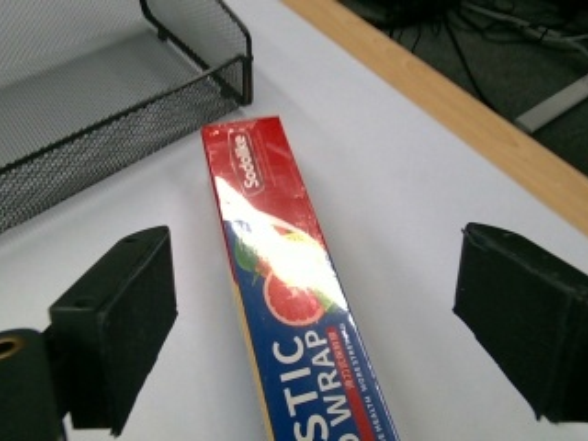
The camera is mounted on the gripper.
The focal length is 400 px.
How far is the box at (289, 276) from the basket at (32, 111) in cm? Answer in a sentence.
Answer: It comes to 27.7 cm.
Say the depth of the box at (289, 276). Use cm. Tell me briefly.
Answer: About 20.4 cm.
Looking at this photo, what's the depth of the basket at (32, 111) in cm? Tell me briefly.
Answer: 32.7 cm, roughly.
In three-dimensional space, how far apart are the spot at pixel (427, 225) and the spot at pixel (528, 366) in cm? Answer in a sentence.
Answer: It's about 22.2 cm.
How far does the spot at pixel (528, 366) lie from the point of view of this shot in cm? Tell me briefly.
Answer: Looks like 7.7 cm.
